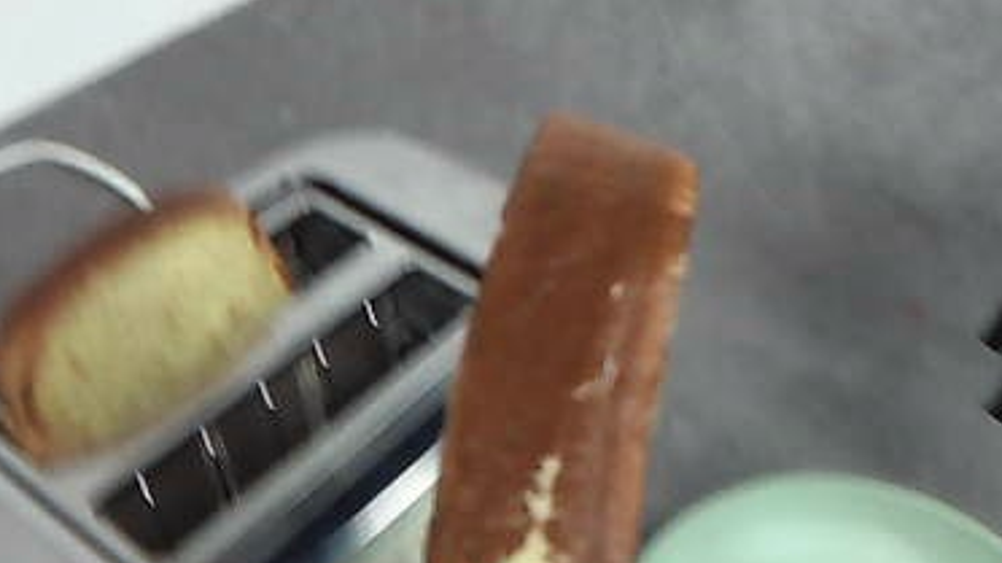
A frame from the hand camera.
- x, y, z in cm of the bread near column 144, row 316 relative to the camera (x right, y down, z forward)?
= (-12.4, 0.6, 39.8)
